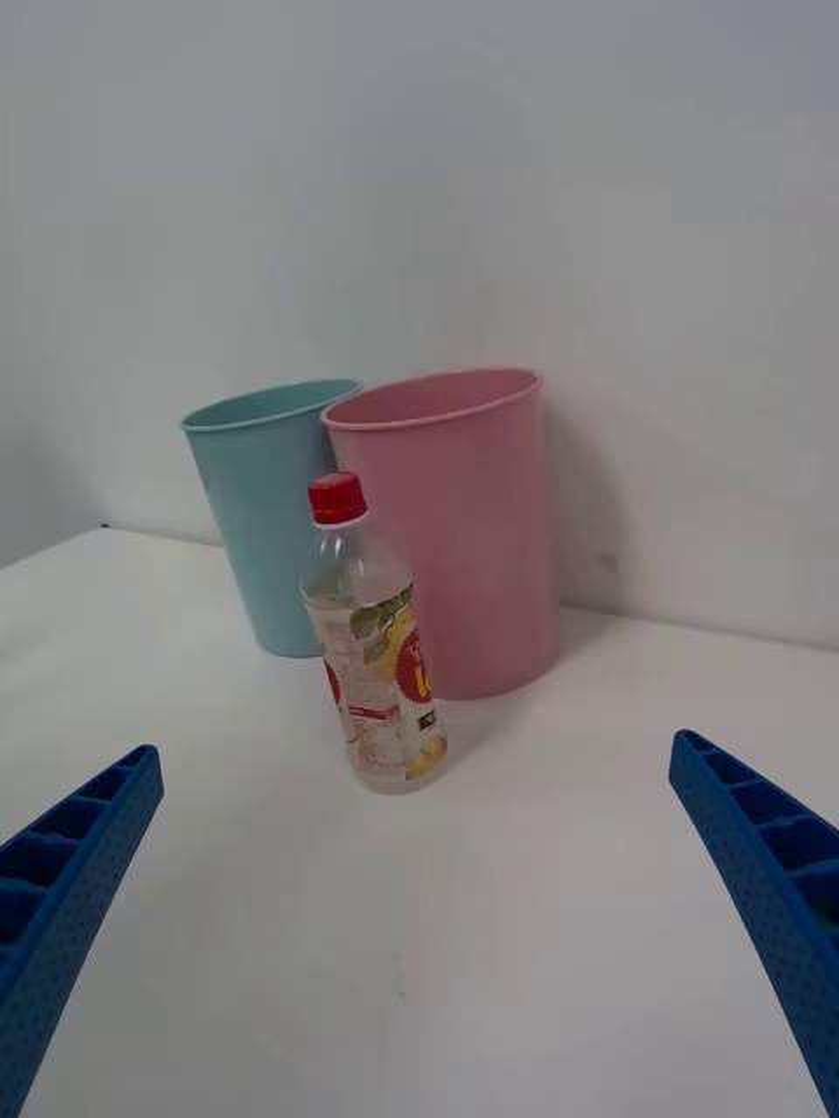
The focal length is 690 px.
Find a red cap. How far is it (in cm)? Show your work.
Location: (332, 498)
Edge pixels: (312, 506), (360, 491)
Span in the image = √((360 - 312)² + (506 - 491)²) = 50 px
Actual span ≈ 2.9 cm
Distance = focal length × actual span / span in the image = 690 × 2.9 / 50 = 40.0 cm
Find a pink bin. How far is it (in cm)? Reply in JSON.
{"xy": [464, 483], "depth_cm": 45.5}
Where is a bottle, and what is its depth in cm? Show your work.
Location: (359, 603)
Edge pixels: (321, 646), (415, 619)
Span in the image = √((415 - 321)² + (646 - 619)²) = 98 px
Actual span ≈ 5.9 cm
Distance = focal length × actual span / span in the image = 690 × 5.9 / 98 = 41.5 cm
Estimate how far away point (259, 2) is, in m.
0.553
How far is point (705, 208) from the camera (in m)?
0.432
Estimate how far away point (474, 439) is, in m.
0.442
